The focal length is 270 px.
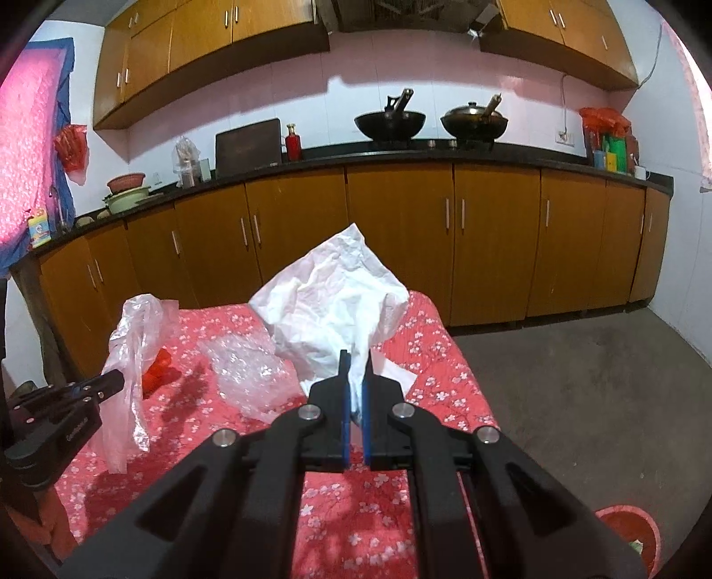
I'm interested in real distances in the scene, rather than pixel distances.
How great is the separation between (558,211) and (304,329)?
1174 mm

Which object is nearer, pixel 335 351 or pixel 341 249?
pixel 335 351

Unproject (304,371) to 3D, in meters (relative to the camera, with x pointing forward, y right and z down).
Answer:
(0.124, -0.024, 0.038)

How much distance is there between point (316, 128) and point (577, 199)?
4.379 feet

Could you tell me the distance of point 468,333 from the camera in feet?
3.80

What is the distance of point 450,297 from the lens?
41.61 inches

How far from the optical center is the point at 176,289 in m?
1.12

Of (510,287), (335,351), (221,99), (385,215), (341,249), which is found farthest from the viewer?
(221,99)

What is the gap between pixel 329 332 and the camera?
0.12 metres

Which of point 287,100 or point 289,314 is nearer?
point 289,314

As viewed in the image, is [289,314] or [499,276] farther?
[499,276]

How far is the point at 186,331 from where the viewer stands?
39.5cm

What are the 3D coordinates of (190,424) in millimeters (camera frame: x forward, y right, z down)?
(223, -174, 141)

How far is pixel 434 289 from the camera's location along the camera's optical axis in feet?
3.43

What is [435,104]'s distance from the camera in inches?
46.83

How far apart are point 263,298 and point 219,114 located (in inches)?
68.31

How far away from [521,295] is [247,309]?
3.529 feet

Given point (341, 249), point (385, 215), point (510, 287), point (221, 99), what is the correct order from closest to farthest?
point (341, 249) → point (385, 215) → point (510, 287) → point (221, 99)

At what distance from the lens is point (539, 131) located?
1.17 m

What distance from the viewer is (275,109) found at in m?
1.25

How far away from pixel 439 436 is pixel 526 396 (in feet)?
3.17

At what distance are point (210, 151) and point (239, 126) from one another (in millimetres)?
250

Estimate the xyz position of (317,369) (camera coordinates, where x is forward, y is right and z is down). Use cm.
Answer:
(12.1, -1.8, 3.7)
